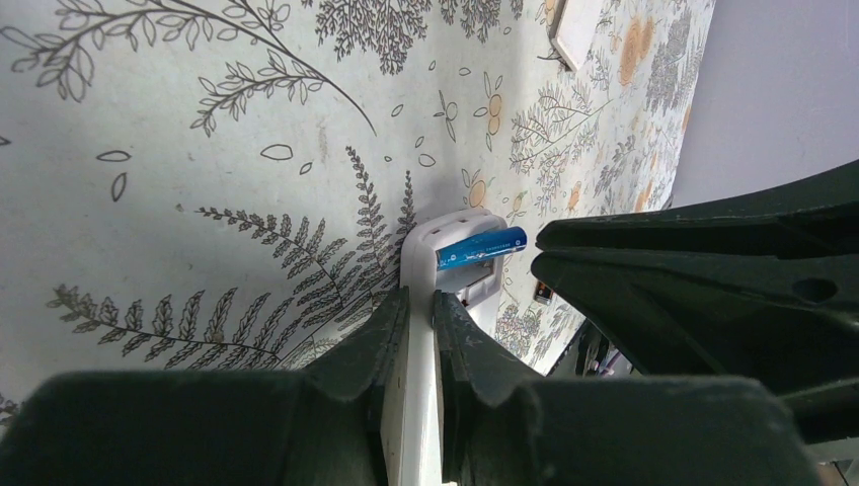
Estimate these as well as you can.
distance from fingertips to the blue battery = 3 cm.
